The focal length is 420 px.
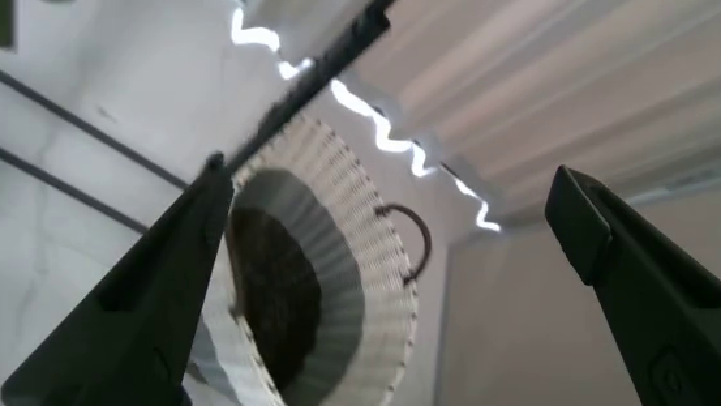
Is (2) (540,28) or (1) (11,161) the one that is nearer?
(1) (11,161)

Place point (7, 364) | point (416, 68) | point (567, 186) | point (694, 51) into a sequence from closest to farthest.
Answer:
point (567, 186) < point (7, 364) < point (694, 51) < point (416, 68)

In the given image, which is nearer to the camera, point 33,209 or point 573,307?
point 33,209

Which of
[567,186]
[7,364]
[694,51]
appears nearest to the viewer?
[567,186]

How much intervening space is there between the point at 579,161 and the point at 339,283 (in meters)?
0.976

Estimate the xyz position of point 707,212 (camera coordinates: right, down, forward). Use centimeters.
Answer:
(85.4, 2.3, 102.5)

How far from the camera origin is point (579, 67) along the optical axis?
113.4cm

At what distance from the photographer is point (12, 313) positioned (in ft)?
2.467

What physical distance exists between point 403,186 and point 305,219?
674 mm

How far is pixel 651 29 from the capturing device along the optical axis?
3.321 ft

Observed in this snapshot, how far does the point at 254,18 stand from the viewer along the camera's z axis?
122.3 centimetres

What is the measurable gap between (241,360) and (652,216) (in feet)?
3.626

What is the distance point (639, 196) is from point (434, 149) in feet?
2.206

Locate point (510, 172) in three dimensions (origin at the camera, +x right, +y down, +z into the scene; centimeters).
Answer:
(55.4, -11.2, 155.4)

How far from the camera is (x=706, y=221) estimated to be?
101.7cm

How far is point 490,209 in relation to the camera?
1713mm

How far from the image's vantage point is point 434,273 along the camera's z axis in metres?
1.475

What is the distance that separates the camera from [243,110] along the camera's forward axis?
3.887 ft

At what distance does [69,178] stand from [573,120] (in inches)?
53.14

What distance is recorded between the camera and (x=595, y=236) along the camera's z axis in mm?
165

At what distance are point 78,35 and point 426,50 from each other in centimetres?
92.1

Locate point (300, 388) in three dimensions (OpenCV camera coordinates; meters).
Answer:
(-0.116, 0.358, 0.821)

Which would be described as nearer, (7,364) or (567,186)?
(567,186)
